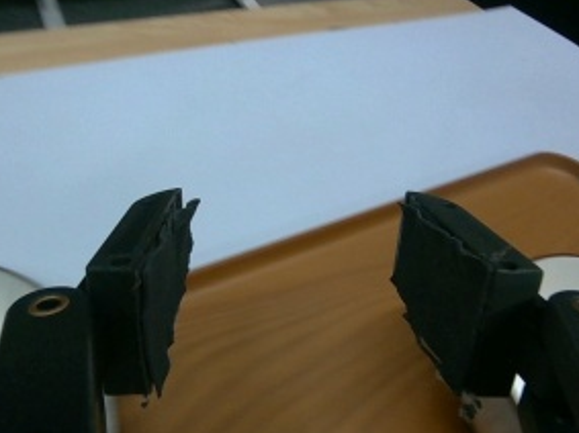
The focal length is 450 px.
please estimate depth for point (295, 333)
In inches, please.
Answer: 9.0 in
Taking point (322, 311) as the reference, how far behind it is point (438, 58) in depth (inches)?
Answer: 8.7 in
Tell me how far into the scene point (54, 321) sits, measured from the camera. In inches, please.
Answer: 2.5 in
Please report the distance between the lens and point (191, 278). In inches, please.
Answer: 9.0 in
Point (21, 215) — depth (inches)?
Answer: 9.6 in
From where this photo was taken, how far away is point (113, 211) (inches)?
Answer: 10.1 in
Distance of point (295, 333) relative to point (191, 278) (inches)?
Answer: 2.4 in
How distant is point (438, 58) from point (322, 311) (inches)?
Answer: 13.1 in
